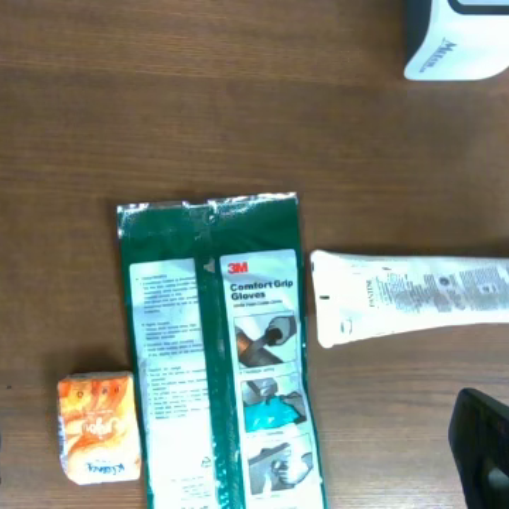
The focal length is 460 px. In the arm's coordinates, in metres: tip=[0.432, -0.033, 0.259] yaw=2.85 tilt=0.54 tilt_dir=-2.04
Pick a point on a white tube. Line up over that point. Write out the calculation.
White tube: at (385, 296)
Going straight down, the gripper lands at: (191, 325)
Gap right in the picture: about 0.149 m
Gap up in the picture: about 0.023 m
Picture right, in the arm's axes = (cos(yaw), sin(yaw)) = (cos(2.85), sin(2.85)) = (-0.958, 0.287)
Picture up, in the arm's axes = (-sin(yaw), cos(yaw)) = (-0.287, -0.958)
Move = gap right * picture right + gap up * picture up = 0.149 * (-0.958, 0.287) + 0.023 * (-0.287, -0.958) = (-0.149, 0.021) m
New position = tip + move = (0.432, -0.033) + (-0.149, 0.021) = (0.283, -0.012) m
Length of the move = sqrt((-0.149)^2 + 0.021^2) = 0.150 m
Lined up already (within 0.02 m)? 0.150 >= 0.02, so no
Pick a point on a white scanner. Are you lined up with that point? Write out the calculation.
White scanner: at (470, 36)
Going straight down, the gripper lands at: (191, 325)
Gap right in the picture: about 0.201 m
Gap up in the picture: about 0.216 m
Picture right, in the arm's axes = (cos(yaw), sin(yaw)) = (cos(2.85), sin(2.85)) = (-0.958, 0.287)
Picture up, in the arm's axes = (-sin(yaw), cos(yaw)) = (-0.287, -0.958)
Move = gap right * picture right + gap up * picture up = 0.201 * (-0.958, 0.287) + 0.216 * (-0.287, -0.958) = (-0.255, -0.149) m
New position = tip + move = (0.432, -0.033) + (-0.255, -0.149) = (0.177, -0.182) m
Length of the move = sqrt((-0.255)^2 + (-0.149)^2) = 0.295 m
Lined up (within 0.02 m)? 0.295 >= 0.02, so no
